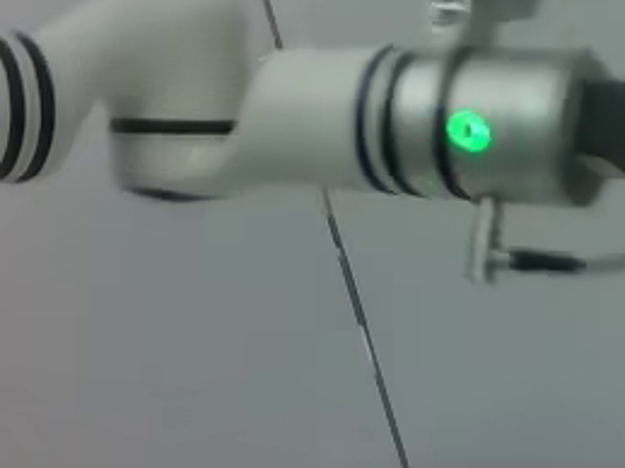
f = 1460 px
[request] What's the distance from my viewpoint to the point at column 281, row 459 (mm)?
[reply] approx. 922 millimeters
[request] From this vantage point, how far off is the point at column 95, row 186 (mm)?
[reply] approx. 906 millimeters
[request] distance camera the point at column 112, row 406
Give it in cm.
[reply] approx. 91.4 centimeters
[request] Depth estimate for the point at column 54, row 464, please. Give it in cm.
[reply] approx. 91.5 centimeters
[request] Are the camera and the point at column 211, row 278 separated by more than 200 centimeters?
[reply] nope
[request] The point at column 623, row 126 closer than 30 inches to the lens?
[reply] yep
